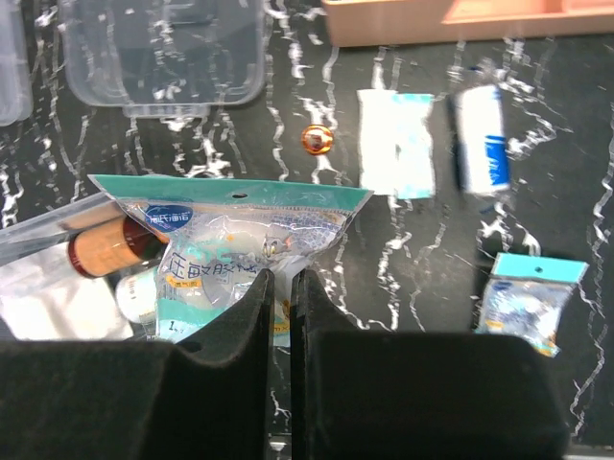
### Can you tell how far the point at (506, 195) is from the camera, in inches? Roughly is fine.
13 in

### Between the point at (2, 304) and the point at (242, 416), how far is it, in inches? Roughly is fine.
14 in

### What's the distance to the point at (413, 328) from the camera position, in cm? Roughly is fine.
35 cm

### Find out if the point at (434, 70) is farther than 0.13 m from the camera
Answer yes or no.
Yes

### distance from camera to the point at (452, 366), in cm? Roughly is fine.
3 cm

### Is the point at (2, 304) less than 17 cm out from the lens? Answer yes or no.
No

